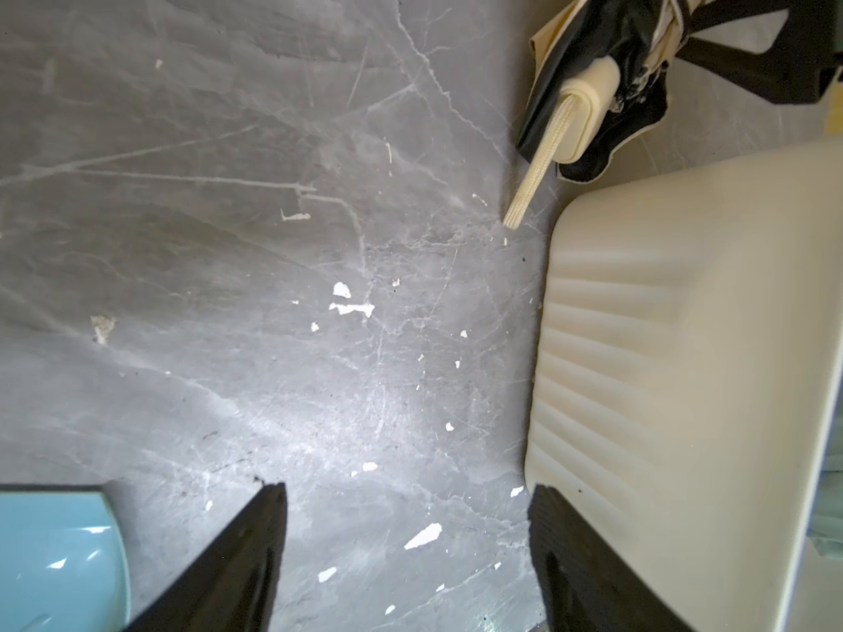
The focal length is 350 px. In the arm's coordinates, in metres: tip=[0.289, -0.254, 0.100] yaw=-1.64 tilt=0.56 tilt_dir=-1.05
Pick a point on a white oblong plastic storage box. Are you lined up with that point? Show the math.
White oblong plastic storage box: at (707, 264)
Spot straight below the gripper: (316, 385)
Gap right in the image: about 0.139 m
Gap up in the image: about 0.057 m
Image right, in the arm's axes = (cos(yaw), sin(yaw)) = (cos(-1.64), sin(-1.64)) = (-0.069, -0.998)
Image up, in the arm's axes = (-sin(yaw), cos(yaw)) = (0.998, -0.069)
Move = gap right * image right + gap up * image up = 0.139 * (-0.069, -0.998) + 0.057 * (0.998, -0.069) = (0.047, -0.143) m
Target = tip + move = (0.289, -0.254) + (0.047, -0.143) = (0.336, -0.397) m
Distance to move = sqrt(0.047^2 + (-0.143)^2) = 0.151 m
Lined up (within 0.02 m)? 0.151 >= 0.02, so no
